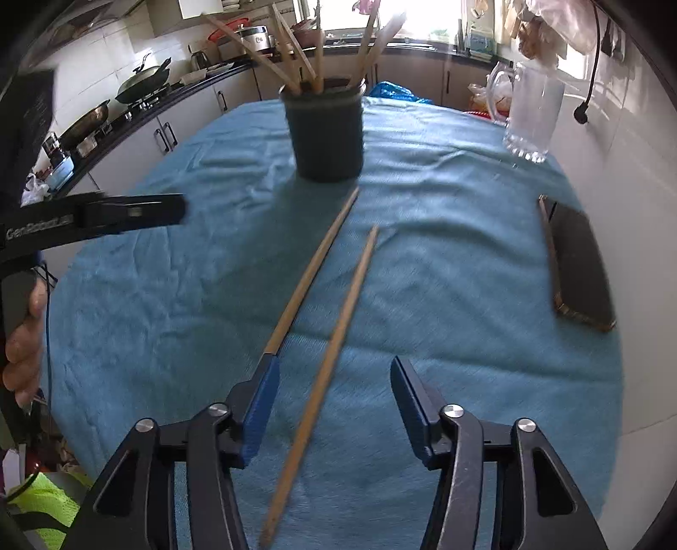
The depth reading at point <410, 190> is 234 millimetres.
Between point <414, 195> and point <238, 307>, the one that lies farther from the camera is point <414, 195>.
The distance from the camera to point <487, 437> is 64 millimetres.
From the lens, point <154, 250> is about 230 millimetres away.
